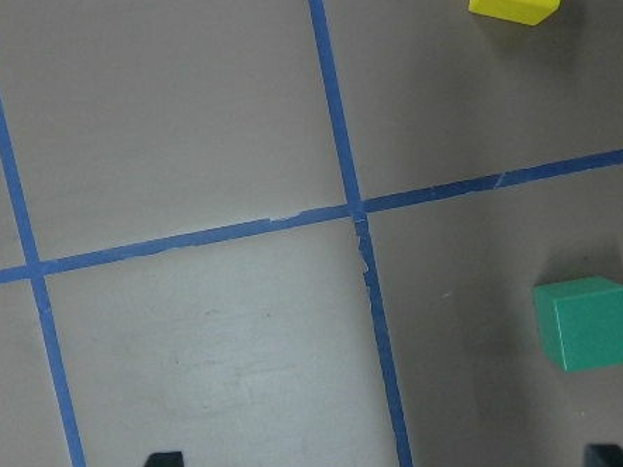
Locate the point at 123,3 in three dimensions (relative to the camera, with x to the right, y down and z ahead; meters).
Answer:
(-0.132, -0.162, 0.460)

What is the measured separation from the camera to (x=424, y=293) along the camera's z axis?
47.1 cm

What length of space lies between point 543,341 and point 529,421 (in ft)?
0.208

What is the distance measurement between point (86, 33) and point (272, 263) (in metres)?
0.209

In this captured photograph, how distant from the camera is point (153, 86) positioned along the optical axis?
46.5 cm

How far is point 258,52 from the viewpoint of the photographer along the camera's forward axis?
18.09 inches

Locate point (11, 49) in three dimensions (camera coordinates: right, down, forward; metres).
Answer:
(-0.212, -0.130, 0.467)

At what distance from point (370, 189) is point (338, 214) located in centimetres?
2.9

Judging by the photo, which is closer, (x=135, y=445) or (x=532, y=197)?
(x=532, y=197)

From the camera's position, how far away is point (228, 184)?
1.540 ft

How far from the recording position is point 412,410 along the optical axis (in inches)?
18.86

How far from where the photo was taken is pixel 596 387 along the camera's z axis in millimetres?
471

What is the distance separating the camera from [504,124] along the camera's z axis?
0.457 meters

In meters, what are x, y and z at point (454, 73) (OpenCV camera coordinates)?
(0.101, -0.112, 0.455)

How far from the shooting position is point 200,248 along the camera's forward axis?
0.475m

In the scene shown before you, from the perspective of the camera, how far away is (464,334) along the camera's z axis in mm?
472

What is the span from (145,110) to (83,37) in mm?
67

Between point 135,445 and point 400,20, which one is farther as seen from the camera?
point 135,445

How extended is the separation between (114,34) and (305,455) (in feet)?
1.097

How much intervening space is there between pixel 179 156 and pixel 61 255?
113mm
